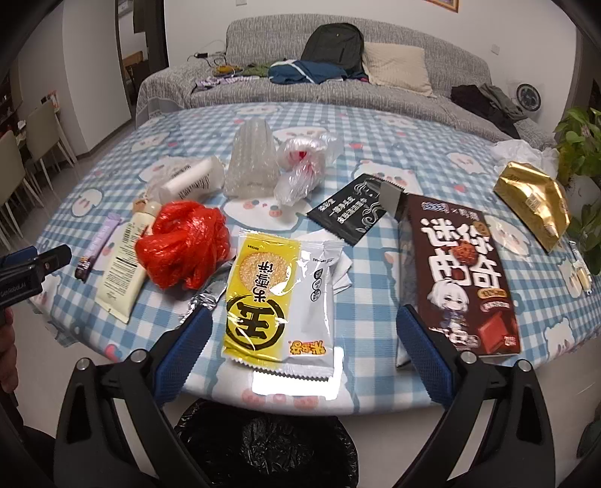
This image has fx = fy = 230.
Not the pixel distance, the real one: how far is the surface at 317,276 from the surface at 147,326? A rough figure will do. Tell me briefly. Roughly 152 mm in a straight line.
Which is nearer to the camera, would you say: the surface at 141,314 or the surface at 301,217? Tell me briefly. Going with the surface at 141,314.
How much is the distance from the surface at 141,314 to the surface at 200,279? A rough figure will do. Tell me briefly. Roughly 73 mm.
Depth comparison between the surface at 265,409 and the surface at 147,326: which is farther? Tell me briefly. The surface at 147,326 is the more distant one.
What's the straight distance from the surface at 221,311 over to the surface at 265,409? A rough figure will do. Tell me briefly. 83 mm or so.
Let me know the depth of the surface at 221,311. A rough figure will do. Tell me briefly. The depth is 170 mm.
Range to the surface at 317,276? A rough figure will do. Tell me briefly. Roughly 178 mm.
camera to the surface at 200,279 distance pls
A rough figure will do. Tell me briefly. Somewhere near 164 mm.
